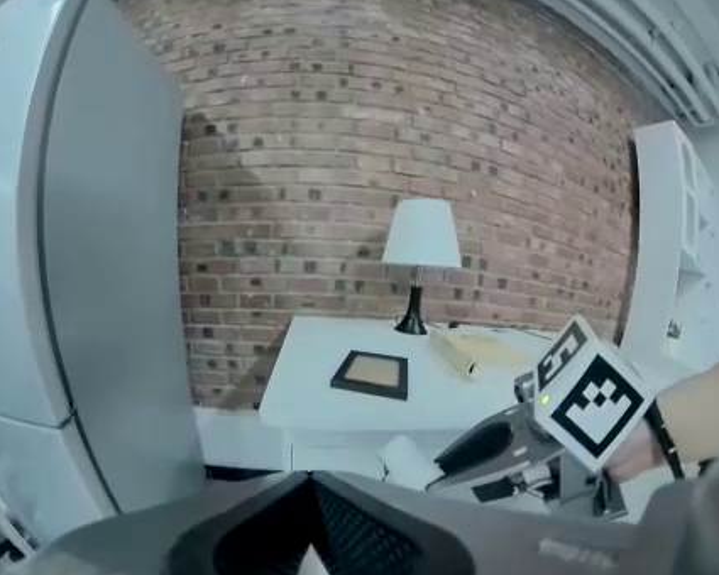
Comparing how far the spot at (230, 367) and the spot at (148, 391) are from the camera, the farther is the spot at (230, 367).
In camera coordinates, the spot at (308, 355) has a depth of 0.472 meters.
Between the spot at (366, 354) and the spot at (518, 290), the one closer to the camera is the spot at (366, 354).
From the viewpoint of this photo, the spot at (427, 222) is 0.671 meters away.
